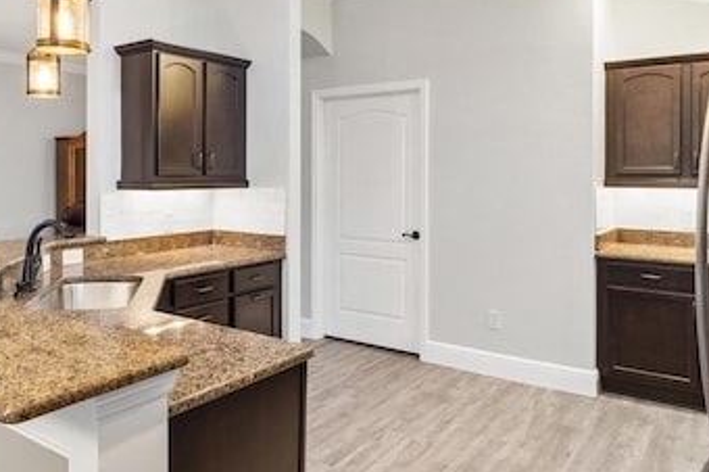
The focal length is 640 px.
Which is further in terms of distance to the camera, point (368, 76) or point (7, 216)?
point (7, 216)

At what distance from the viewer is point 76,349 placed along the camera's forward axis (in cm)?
109

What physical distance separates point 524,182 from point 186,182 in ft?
7.42

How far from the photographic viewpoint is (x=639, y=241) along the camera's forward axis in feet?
16.1

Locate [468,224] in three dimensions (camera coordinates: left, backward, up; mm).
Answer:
(-780, -4691, 97)

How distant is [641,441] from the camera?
371 centimetres

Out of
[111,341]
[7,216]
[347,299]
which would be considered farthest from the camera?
[7,216]

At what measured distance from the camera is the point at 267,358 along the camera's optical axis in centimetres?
161

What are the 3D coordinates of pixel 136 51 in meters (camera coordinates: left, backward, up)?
(1.25, -3.46, 1.06)

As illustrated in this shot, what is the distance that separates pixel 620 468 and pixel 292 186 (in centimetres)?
229

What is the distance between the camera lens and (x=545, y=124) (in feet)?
14.4

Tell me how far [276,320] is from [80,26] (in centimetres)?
247

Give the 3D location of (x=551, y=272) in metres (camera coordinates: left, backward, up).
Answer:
(-1.27, -4.45, -0.22)

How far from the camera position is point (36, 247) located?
99.9 inches

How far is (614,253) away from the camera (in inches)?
172

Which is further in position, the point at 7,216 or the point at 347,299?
the point at 7,216

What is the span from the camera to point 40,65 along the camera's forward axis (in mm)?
2869

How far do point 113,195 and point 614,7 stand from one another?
379 centimetres

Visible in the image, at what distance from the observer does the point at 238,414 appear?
1523 millimetres

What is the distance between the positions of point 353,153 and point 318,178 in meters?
0.38

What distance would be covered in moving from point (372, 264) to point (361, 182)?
66cm

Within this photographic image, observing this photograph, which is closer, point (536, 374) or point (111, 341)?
point (111, 341)

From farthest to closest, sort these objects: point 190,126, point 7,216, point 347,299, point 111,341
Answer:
1. point 7,216
2. point 347,299
3. point 190,126
4. point 111,341
